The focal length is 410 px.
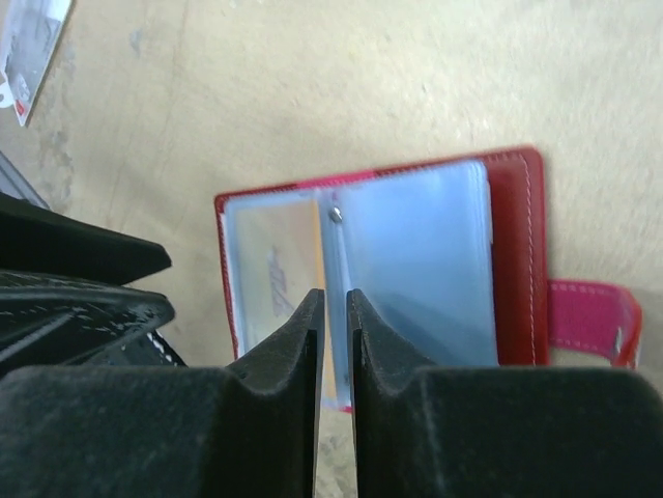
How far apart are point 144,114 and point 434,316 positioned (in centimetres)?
22.8

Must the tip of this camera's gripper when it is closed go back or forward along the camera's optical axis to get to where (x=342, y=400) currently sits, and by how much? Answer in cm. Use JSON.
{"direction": "forward", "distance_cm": 2.0}

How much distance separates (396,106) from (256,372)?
113mm

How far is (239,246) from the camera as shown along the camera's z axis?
7.77 inches

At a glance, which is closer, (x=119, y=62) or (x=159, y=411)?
(x=159, y=411)

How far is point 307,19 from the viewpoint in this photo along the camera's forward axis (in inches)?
6.67

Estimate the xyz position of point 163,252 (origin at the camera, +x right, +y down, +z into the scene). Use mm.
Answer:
(-85, -1, 197)

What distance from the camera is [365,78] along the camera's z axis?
6.16 inches

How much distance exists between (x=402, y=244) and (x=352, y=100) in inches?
2.48

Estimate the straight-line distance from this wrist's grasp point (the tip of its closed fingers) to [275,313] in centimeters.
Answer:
5.0

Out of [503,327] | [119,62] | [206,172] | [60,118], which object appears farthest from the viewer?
[60,118]

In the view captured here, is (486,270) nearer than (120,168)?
Yes

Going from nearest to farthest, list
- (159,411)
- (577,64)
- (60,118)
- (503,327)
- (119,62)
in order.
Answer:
(159,411) < (577,64) < (503,327) < (119,62) < (60,118)

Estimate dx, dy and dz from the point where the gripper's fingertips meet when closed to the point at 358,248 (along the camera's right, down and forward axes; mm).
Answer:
(9, -18, 6)

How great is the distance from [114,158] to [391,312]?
0.823ft

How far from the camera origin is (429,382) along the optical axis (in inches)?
1.39

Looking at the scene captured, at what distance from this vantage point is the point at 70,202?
0.36 metres

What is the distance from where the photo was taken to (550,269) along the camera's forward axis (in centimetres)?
12.5

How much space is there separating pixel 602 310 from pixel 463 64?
3.44 inches

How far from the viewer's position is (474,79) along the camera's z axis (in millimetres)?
131

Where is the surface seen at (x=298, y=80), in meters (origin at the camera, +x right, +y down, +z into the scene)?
(-0.017, -0.076, 0.177)

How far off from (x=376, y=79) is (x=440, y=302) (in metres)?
0.09

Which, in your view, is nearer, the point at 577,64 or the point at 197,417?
the point at 197,417

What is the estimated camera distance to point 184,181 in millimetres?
242

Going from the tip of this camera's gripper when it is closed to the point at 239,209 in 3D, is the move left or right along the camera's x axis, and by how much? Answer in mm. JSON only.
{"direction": "left", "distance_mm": 46}

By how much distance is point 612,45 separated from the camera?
0.11 m

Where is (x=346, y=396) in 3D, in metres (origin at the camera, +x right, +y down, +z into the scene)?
(0.003, 0.059, 0.168)
